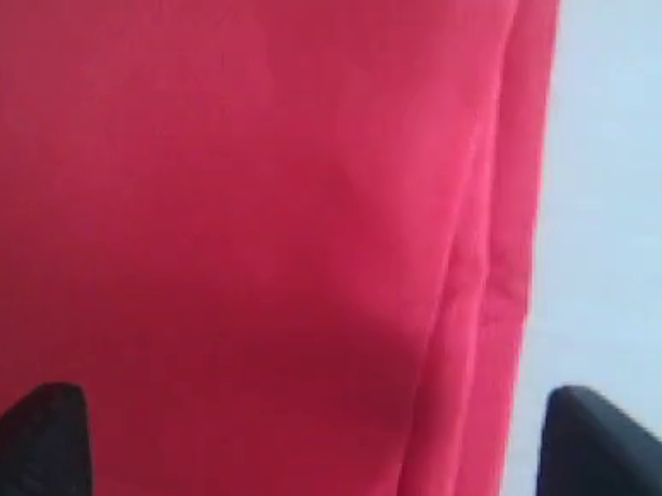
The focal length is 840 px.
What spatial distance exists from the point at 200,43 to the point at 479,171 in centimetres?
5.1

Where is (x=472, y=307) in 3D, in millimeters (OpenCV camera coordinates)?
(25, 10, 147)

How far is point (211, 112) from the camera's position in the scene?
14.2cm

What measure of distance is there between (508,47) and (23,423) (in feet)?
0.303

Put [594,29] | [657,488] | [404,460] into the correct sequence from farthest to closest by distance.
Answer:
[404,460] → [594,29] → [657,488]

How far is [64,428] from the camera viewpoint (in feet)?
0.352

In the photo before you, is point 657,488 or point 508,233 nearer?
point 657,488

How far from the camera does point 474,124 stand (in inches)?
5.52

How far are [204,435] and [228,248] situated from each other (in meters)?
0.036

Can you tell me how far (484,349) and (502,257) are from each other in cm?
1.7

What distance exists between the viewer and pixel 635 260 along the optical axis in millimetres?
143

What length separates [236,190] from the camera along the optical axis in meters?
0.145

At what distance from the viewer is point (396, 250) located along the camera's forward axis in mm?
145

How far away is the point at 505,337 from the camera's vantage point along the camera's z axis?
148 millimetres

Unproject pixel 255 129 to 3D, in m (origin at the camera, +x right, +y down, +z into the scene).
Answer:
(-0.013, -0.020, 0.142)

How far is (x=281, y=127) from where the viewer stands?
14.2cm

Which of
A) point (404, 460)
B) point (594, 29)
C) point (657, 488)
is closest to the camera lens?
point (657, 488)

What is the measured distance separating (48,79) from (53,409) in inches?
2.46

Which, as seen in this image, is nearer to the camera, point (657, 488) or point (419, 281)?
point (657, 488)

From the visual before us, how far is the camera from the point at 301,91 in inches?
5.52

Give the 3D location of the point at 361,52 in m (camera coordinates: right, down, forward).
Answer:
(0.005, -0.032, 0.139)

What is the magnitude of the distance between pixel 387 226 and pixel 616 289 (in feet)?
0.131

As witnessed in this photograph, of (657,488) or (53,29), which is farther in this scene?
(53,29)
